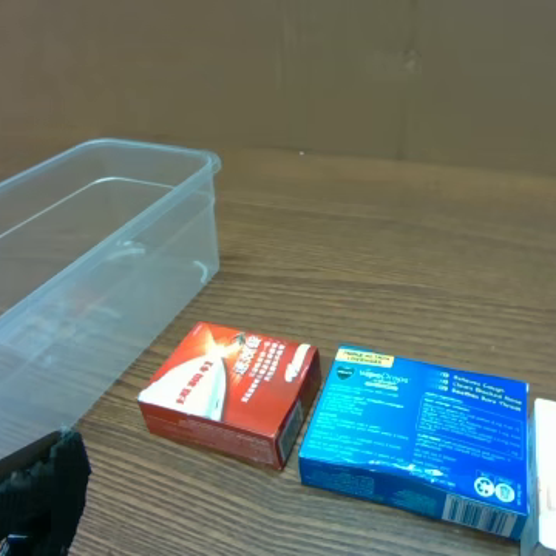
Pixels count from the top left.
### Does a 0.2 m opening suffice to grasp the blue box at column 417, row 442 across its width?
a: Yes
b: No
a

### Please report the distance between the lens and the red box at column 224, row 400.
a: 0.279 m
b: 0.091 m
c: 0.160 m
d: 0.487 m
a

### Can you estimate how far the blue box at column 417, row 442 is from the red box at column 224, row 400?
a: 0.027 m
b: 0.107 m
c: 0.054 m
b

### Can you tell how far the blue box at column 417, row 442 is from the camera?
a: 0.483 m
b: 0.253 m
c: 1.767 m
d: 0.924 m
b

